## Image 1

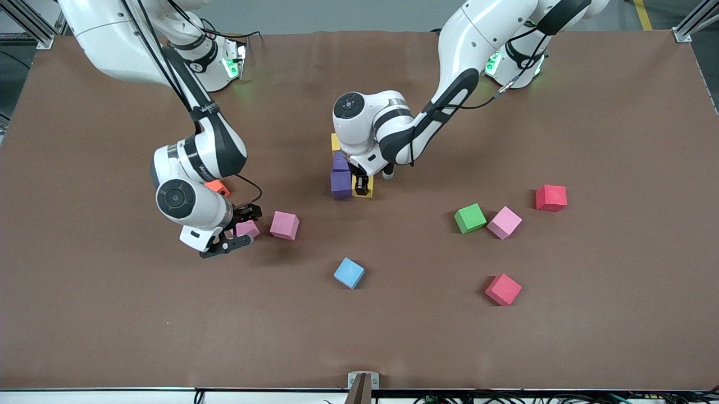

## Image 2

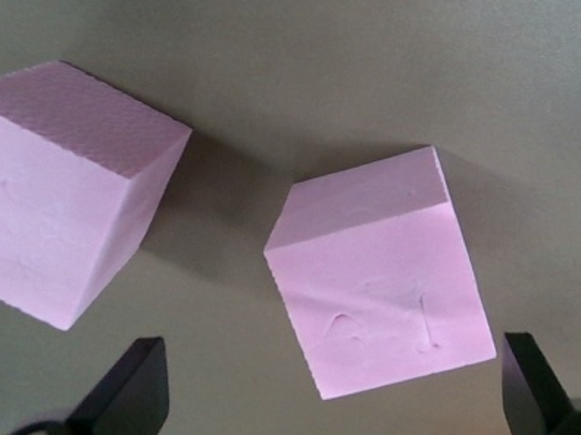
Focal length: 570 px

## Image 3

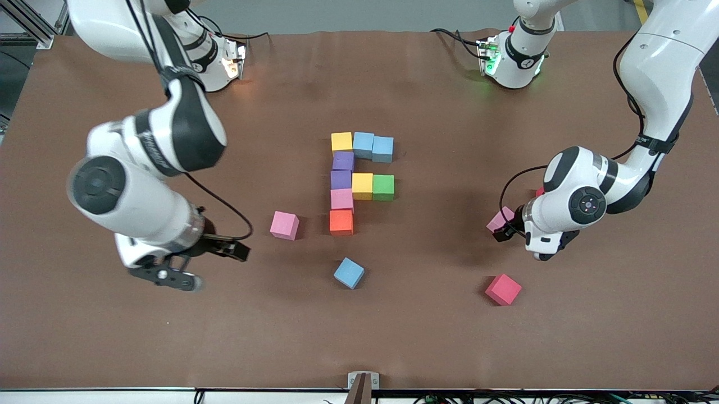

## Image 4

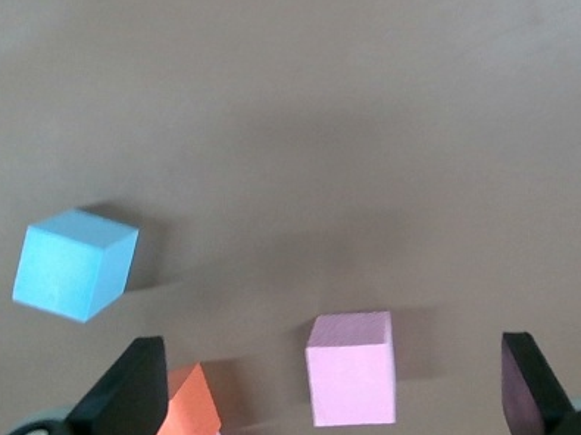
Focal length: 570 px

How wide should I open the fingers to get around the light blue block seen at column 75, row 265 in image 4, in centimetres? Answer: 8.3 cm
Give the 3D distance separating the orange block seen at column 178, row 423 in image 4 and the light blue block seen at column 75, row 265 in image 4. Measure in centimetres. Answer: 14.5 cm
